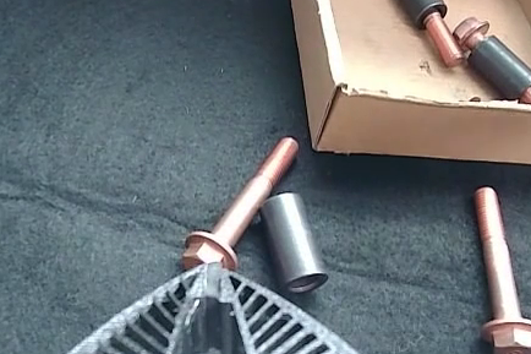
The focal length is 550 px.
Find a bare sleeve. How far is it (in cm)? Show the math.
Pixel: (294, 241)
Opposite edges: (274, 194), (307, 291)
Apparent size = √((307 − 274)² + (291 − 194)²) = 102 px
Actual size ≈ 4.3 cm
Depth = focal length × actual size ÷ apparent size = 550 × 4.3 ÷ 102 = 23.2 cm
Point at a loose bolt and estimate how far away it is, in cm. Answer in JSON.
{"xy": [245, 206], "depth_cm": 23.1}
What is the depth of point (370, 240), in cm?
23.4
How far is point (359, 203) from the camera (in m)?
0.25
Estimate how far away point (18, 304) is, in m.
0.20
